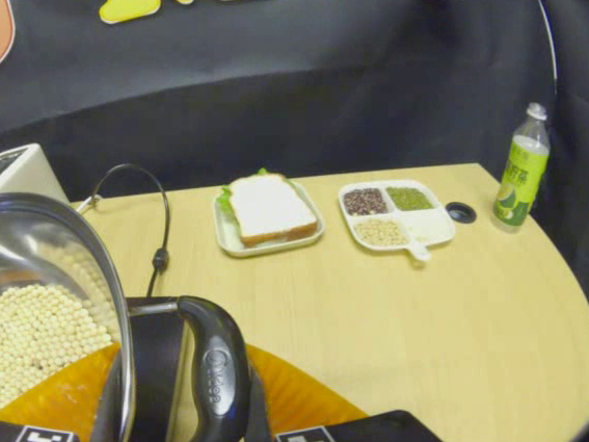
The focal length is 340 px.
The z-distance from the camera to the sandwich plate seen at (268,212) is 47 cm.
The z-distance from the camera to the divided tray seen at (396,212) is 49 cm.
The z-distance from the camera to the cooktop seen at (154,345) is 27 cm.
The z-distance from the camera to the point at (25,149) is 42 cm.
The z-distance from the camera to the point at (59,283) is 19 cm.
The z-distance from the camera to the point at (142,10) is 45 cm.
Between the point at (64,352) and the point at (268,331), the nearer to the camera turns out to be the point at (64,352).
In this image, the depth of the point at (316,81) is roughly 61 cm.
